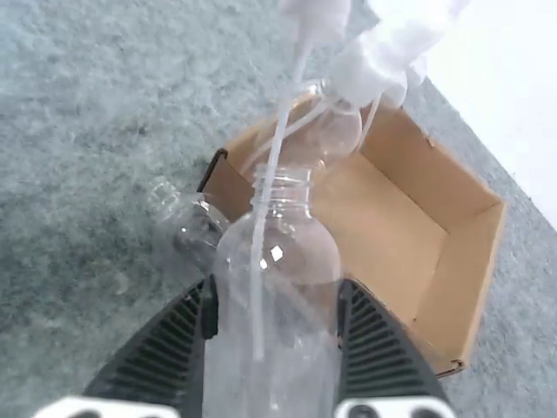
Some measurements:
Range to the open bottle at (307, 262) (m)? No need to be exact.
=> About 0.14 m.
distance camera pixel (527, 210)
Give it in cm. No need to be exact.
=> About 38 cm.
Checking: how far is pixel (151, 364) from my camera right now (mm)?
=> About 91 mm.
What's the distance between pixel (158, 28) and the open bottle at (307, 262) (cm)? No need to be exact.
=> About 23 cm.
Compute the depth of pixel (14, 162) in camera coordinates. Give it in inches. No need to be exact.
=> About 8 in.
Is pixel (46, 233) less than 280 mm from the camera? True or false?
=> True.
